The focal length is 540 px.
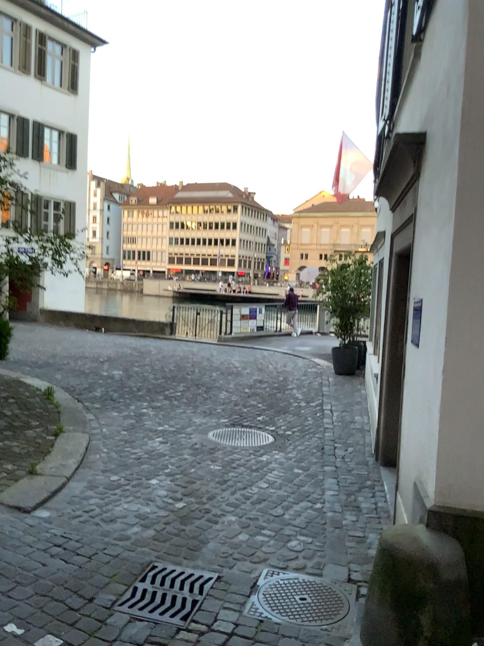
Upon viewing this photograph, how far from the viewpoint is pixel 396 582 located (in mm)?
2254

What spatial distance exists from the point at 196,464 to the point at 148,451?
49cm

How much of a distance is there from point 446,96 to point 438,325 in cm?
106

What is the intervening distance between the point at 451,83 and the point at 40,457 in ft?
12.8

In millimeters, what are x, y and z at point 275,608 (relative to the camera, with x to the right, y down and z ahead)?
(166, 1434, 2633)

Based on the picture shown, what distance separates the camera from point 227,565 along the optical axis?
304cm

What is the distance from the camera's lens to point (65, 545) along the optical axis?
3.04 m

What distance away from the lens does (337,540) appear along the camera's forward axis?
3.43 metres

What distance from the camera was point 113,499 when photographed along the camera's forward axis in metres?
3.74

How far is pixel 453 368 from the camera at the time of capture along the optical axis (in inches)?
91.5

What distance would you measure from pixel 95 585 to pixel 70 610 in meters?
0.25

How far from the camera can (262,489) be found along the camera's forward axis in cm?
419

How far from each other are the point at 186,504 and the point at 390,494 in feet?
5.25

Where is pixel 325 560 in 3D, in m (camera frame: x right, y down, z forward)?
(0.50, 1.44, 3.16)

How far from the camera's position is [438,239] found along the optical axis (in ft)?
8.28

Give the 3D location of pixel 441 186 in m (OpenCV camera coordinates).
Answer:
(0.94, -0.60, 2.51)

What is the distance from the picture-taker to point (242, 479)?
4.37 metres
